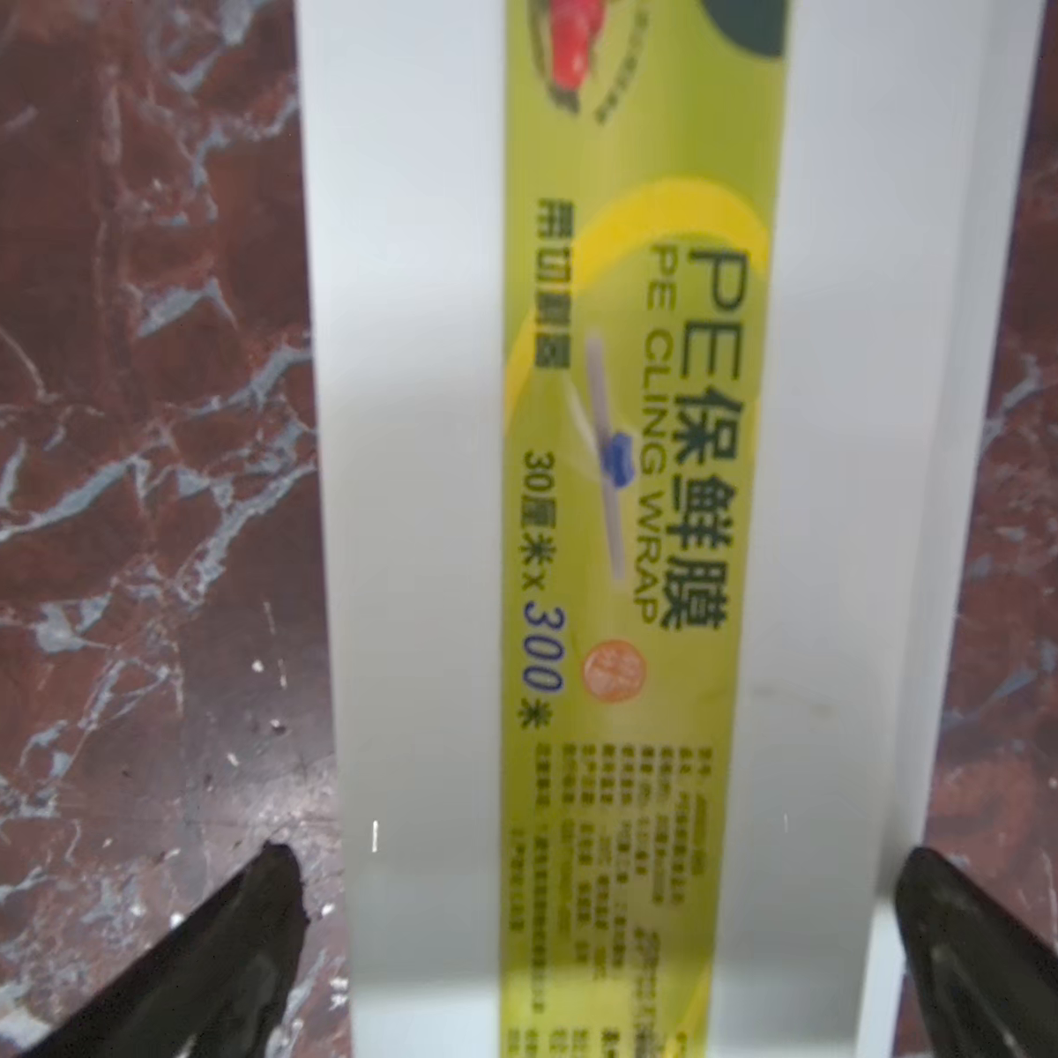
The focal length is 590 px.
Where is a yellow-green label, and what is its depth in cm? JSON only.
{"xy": [644, 85], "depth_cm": 6.7}
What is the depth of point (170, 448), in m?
0.104
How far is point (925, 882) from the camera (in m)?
0.088
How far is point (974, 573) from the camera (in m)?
0.110
